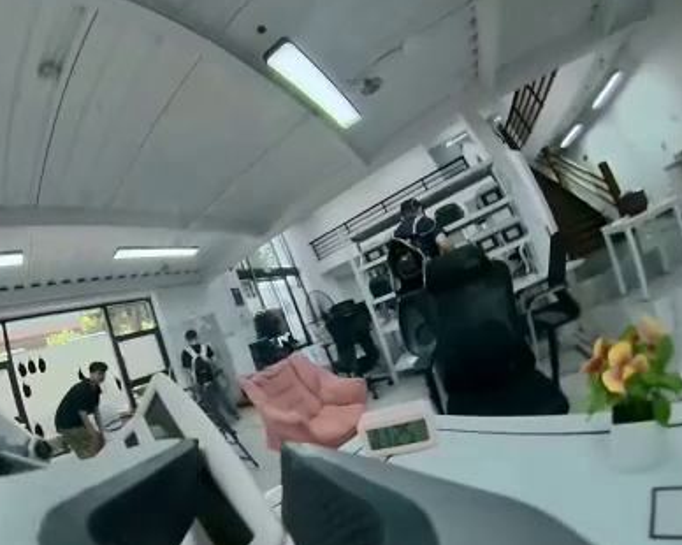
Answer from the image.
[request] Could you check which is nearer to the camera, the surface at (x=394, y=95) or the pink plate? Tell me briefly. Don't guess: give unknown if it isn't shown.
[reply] unknown
[request] How far from the camera would you say the surface at (x=160, y=292) is, in m? Tell me briefly.
[reply] It's 3.91 m away.
[request] Can the camera see the desk clock right now?
[reply] yes
